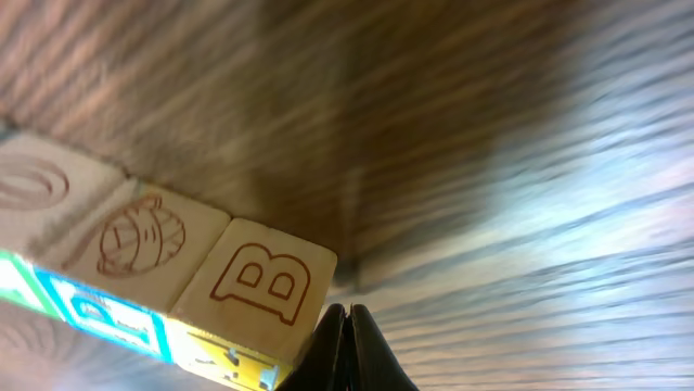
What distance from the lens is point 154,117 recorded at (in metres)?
0.078

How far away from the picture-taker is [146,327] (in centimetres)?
8.3

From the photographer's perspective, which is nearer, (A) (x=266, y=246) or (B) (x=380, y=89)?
(B) (x=380, y=89)

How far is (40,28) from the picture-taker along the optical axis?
0.232ft

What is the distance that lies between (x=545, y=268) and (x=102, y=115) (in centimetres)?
10.8

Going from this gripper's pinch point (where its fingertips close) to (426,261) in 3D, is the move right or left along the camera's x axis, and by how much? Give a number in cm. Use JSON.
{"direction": "right", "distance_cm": 2.0}

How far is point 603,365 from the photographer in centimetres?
9.6

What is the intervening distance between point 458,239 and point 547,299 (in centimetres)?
2.8

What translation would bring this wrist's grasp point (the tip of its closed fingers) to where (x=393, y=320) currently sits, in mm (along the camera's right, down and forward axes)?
(15, 4, 12)

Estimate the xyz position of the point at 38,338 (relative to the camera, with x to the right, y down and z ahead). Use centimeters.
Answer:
(-20.1, 9.5, 23.0)

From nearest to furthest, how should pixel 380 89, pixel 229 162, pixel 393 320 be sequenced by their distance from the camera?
pixel 380 89
pixel 229 162
pixel 393 320

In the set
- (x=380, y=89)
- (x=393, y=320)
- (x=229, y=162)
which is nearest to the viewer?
(x=380, y=89)

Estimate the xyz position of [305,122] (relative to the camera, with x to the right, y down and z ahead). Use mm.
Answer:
(-8, -14, 69)

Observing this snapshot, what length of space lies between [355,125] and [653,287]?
72 millimetres

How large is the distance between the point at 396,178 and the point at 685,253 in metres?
0.057

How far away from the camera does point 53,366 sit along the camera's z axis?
27.4 centimetres

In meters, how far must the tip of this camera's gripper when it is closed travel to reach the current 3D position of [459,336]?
0.036

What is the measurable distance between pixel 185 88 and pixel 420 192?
2.07 inches

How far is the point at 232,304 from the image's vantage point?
0.080 metres

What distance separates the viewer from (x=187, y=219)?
9.0cm

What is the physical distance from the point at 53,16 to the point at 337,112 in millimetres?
59

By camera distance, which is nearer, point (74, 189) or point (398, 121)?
point (398, 121)

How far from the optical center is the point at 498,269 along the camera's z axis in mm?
82

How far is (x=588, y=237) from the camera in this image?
0.230ft

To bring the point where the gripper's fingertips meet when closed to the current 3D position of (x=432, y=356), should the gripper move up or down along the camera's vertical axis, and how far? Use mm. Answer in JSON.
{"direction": "down", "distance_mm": 19}

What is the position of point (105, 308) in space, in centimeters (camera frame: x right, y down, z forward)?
(-5.7, 2.7, 8.3)

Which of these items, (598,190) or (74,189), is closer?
(598,190)
